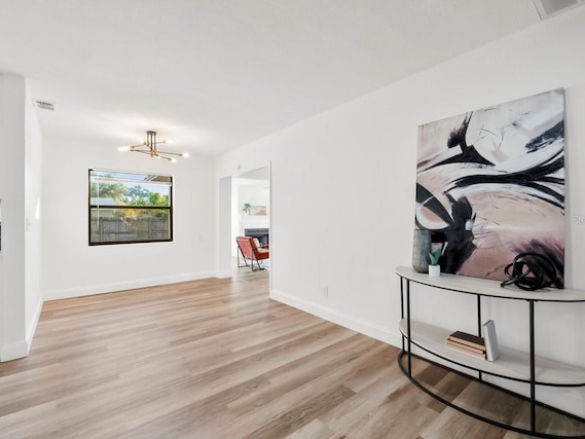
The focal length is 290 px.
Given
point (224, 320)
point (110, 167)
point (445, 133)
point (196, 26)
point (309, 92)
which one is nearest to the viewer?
point (196, 26)

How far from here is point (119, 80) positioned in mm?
2760

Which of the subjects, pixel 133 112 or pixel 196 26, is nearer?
pixel 196 26

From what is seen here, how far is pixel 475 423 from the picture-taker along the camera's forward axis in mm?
1804

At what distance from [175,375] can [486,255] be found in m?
2.58

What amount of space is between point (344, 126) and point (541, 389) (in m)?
2.80

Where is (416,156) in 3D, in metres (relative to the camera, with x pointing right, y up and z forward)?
(1.12, 0.57, 2.66)

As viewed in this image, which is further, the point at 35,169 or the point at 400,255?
the point at 35,169

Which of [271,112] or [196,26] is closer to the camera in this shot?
[196,26]

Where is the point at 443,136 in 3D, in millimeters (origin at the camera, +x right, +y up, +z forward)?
(1266, 697, 2464)

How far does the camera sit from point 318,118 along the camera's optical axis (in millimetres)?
3703

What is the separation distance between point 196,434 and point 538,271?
2.36 m

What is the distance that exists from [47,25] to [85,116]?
1920 mm

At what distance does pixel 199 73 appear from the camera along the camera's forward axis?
8.72ft

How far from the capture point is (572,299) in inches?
63.8

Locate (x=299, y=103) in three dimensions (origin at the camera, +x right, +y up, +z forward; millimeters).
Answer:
(84, 1325, 3355)

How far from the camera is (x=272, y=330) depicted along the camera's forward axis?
3.28 meters

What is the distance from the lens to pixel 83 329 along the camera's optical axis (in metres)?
3.34

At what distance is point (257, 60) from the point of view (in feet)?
8.02

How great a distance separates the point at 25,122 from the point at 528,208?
426 centimetres

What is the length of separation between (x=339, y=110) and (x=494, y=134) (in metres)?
1.69

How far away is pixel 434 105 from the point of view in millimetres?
2570

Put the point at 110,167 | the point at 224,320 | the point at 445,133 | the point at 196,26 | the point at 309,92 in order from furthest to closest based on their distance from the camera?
the point at 110,167, the point at 224,320, the point at 309,92, the point at 445,133, the point at 196,26
